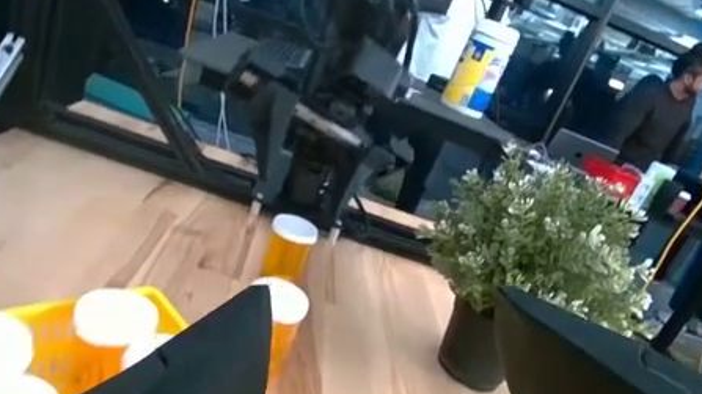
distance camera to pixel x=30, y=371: 28 centimetres
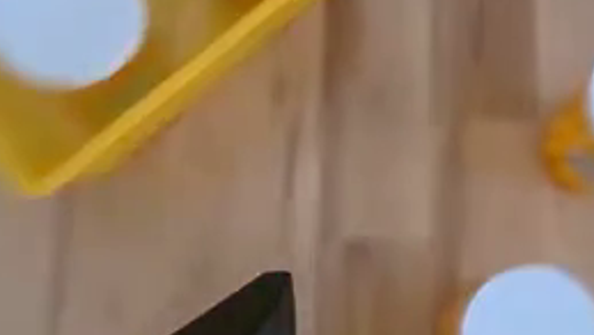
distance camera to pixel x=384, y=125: 29 centimetres
